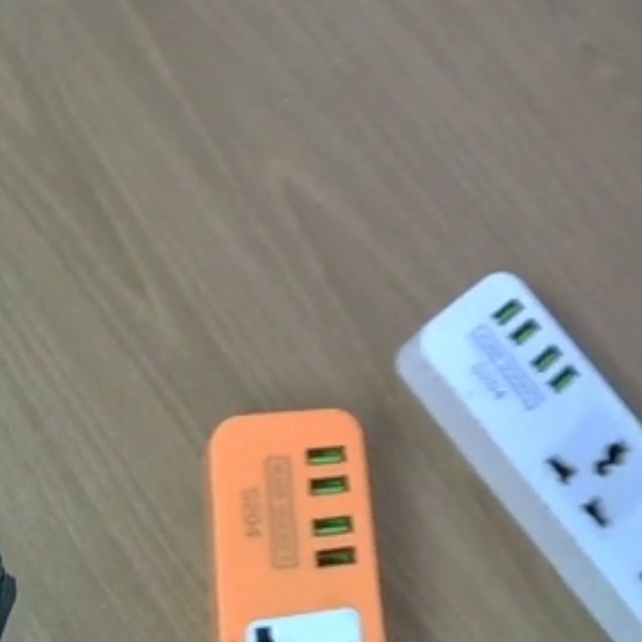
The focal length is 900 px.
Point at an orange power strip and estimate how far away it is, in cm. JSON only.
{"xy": [295, 627], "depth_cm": 26.3}
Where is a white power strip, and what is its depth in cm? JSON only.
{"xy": [592, 478], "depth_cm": 31.1}
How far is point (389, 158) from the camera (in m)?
0.372
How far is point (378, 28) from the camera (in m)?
0.396
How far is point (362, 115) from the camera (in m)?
0.377
